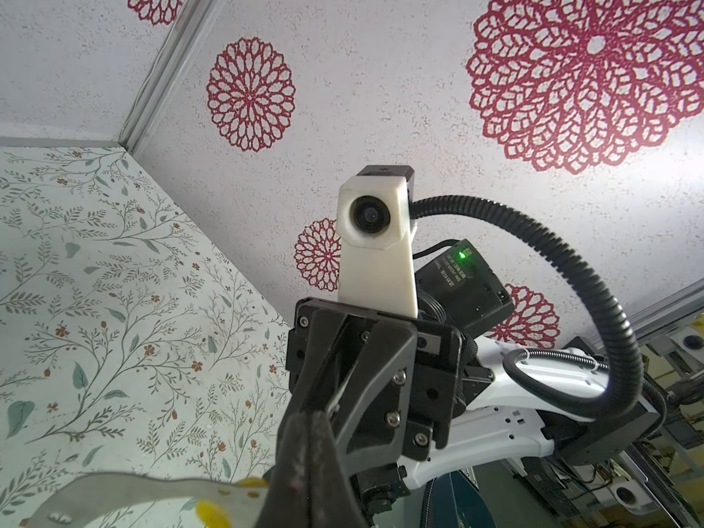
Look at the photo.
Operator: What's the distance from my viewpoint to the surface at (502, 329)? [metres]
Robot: 0.72 metres.
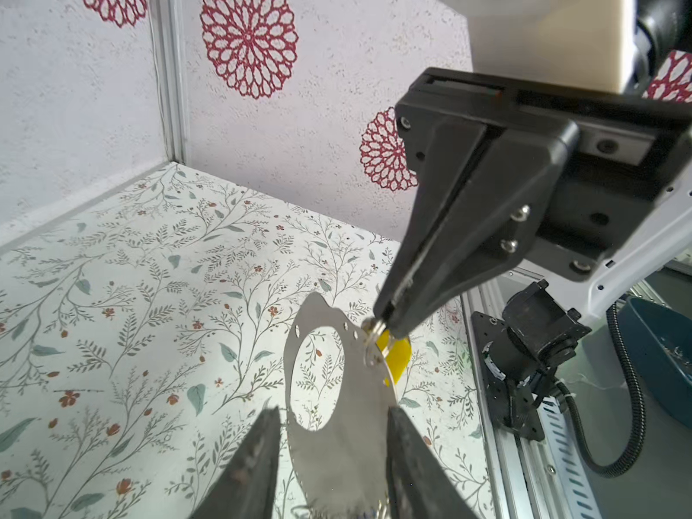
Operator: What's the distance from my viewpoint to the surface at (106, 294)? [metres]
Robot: 0.39 metres.
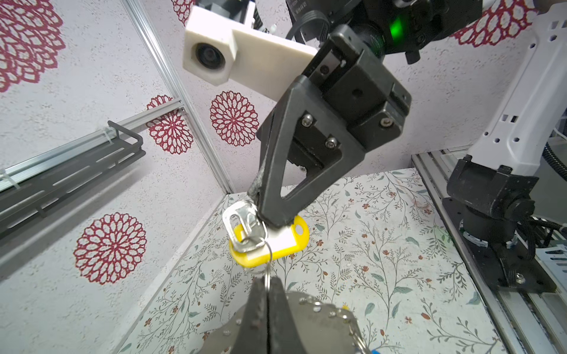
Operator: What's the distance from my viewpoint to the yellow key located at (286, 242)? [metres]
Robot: 0.11 metres.
